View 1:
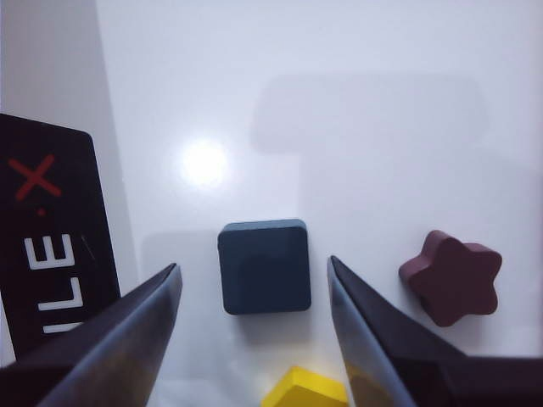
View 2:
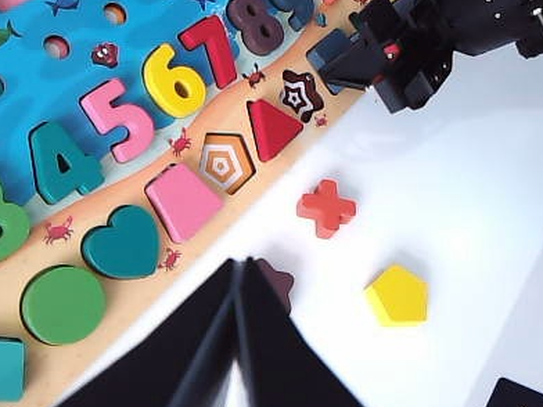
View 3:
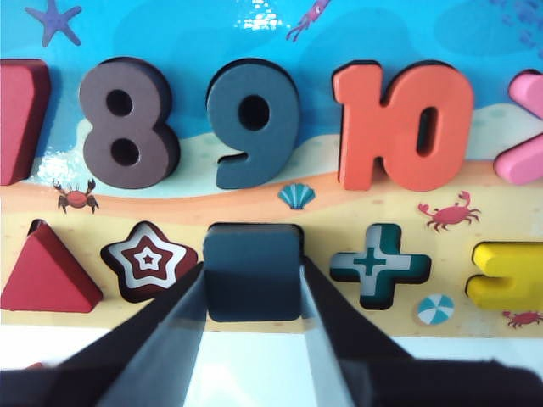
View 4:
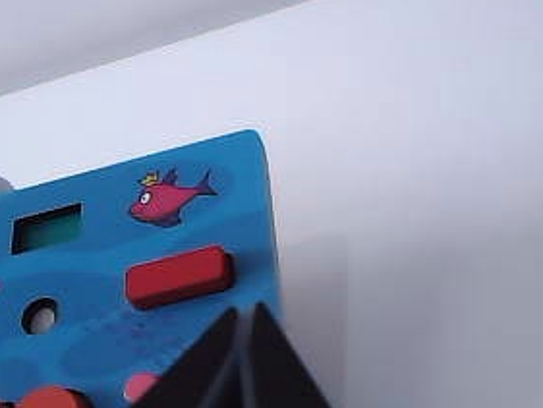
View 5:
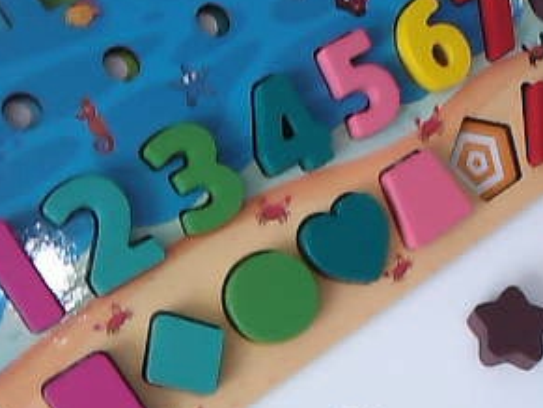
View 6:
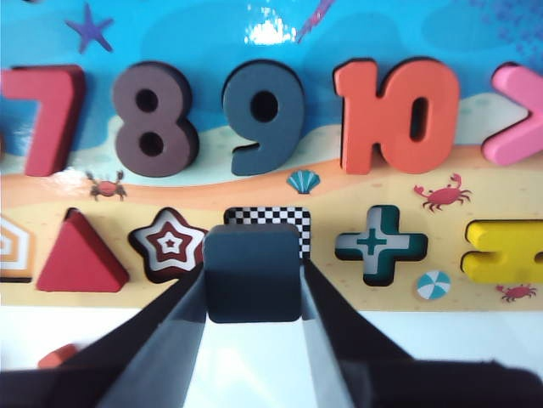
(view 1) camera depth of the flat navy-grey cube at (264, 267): 14 centimeters
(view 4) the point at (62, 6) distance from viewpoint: 57 centimeters
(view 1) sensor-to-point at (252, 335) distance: 15 centimeters
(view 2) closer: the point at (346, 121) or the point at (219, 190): the point at (219, 190)
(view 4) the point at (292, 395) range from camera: 11 centimeters
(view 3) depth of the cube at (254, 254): 13 centimeters
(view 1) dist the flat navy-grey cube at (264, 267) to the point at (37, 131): 13 centimeters
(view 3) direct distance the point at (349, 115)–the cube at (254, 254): 5 centimeters
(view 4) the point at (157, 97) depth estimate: 53 centimeters
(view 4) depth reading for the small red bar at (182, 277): 26 centimeters
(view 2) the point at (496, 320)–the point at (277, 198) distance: 16 centimeters
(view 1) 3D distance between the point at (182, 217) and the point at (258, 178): 3 centimeters
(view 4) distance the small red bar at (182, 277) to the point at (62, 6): 36 centimeters
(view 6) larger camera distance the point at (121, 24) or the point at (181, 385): the point at (121, 24)
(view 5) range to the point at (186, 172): 32 centimeters
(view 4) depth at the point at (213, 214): 28 centimeters
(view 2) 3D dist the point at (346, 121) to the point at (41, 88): 19 centimeters
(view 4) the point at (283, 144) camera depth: 43 centimeters
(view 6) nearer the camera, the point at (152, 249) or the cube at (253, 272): the cube at (253, 272)
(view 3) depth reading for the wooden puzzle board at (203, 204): 13 centimeters
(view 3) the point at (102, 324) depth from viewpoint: 15 centimeters
